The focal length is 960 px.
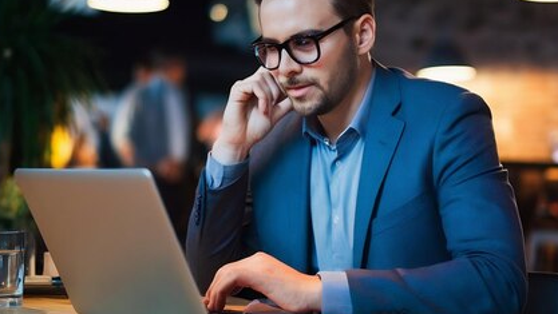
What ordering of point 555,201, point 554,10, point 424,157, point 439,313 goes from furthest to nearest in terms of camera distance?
point 554,10
point 555,201
point 424,157
point 439,313

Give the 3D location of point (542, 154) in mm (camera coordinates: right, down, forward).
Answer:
(2733, -27, 9828)

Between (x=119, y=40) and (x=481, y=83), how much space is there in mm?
3907

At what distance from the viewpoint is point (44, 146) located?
4.99 meters

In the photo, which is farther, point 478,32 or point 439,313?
point 478,32

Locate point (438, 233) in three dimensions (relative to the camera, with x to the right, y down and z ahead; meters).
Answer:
(0.32, 0.15, 1.91)

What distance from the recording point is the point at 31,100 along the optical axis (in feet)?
16.1

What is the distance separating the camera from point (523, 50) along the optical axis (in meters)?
9.97

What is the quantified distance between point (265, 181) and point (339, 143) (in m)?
0.18

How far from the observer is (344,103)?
2081mm

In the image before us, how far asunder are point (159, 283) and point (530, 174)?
7.47 m

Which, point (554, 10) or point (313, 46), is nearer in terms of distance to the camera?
point (313, 46)

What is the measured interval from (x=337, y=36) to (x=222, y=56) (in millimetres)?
9317

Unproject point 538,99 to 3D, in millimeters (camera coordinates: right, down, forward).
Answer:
(2704, -598, 9861)

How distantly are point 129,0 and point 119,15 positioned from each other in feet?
15.2

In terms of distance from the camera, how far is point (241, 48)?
11374 mm

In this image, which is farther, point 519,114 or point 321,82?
point 519,114

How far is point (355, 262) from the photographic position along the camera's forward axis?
1927 mm

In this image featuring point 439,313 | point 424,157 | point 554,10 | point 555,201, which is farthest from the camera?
point 554,10

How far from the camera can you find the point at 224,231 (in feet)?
6.80

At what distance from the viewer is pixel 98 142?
10031mm

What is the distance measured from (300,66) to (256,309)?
53 cm

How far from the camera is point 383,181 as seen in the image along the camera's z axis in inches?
75.5
